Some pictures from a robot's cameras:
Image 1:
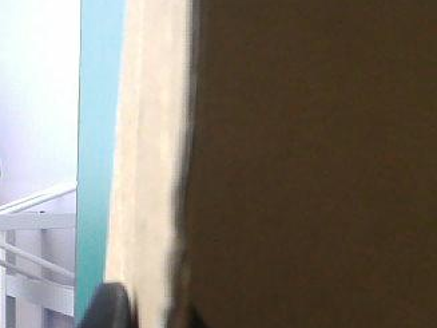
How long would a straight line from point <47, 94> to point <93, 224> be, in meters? 2.38 m.
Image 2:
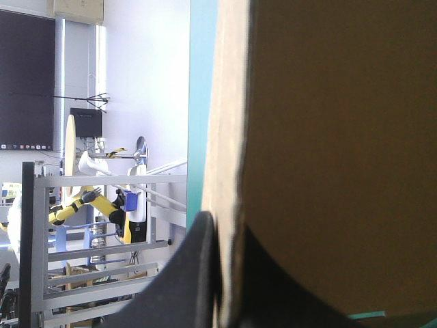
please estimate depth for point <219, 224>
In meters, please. 0.10 m.
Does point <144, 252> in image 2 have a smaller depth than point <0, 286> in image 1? No.
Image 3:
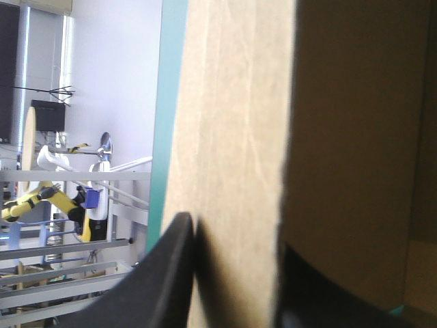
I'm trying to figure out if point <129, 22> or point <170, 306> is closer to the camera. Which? Point <170, 306>.
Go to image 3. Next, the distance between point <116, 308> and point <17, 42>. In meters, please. 5.40 m.
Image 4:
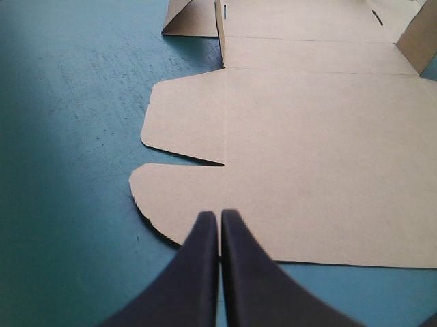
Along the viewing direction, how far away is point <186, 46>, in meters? 0.54 m.
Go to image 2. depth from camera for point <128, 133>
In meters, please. 4.08 m.
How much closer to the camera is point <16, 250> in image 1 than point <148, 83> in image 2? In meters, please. 1.28 m.
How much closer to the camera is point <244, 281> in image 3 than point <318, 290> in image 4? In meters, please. 0.20 m.
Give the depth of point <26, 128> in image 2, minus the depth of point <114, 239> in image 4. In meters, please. 4.26 m.
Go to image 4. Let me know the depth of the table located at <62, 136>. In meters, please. 0.39 m.
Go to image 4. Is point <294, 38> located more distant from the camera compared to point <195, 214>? Yes.
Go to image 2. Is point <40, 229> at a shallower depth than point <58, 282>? Yes.
